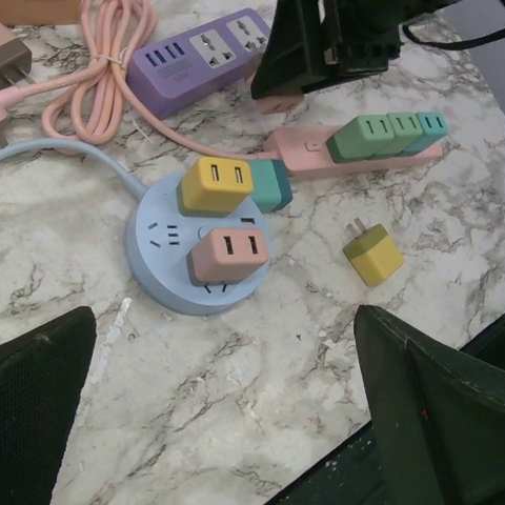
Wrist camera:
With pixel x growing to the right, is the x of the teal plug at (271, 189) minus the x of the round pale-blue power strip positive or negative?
positive
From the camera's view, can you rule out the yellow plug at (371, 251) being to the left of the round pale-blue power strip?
yes
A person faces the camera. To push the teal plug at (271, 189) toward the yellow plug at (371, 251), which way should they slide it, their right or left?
left
